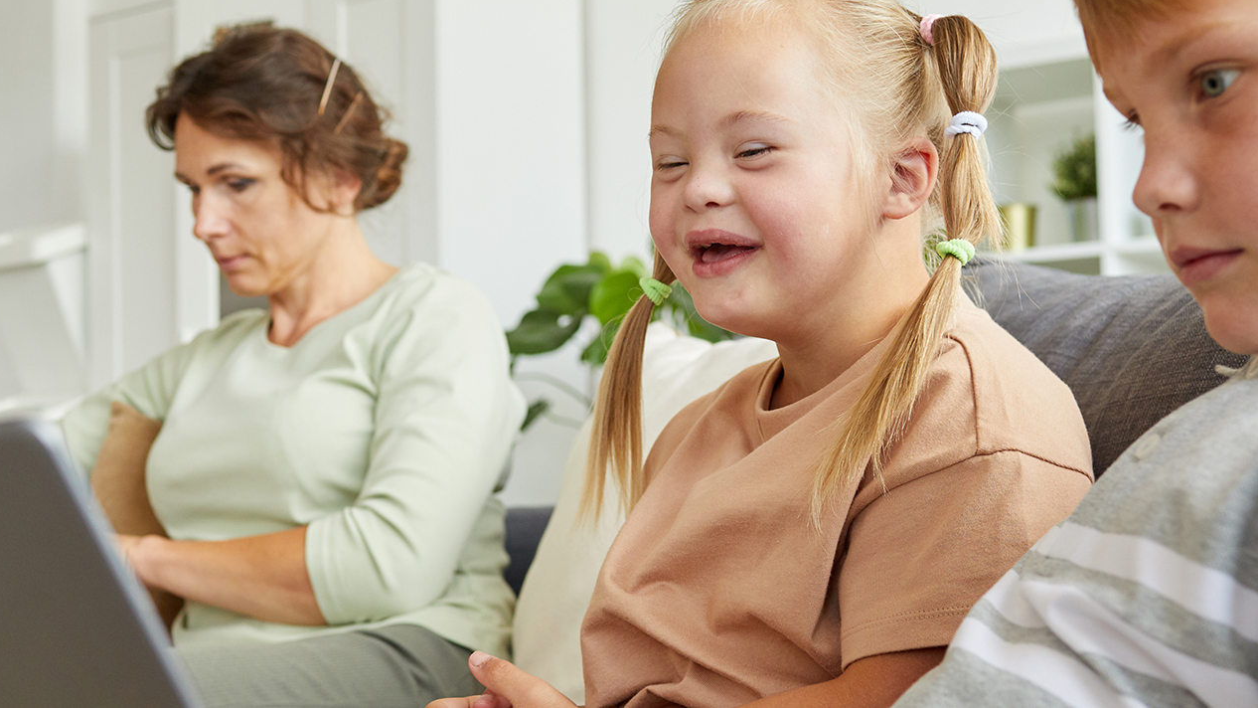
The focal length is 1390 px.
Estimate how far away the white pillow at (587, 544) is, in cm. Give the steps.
Edge pixels: (756, 337), (558, 691)
Real size: about 39.5 cm
Size in the image = sqrt((756 - 558)^2 + (691 - 337)^2) = 406 px
Depth = focal length * real size / size in the image = 1390 * 39.5 / 406 = 135.2 cm
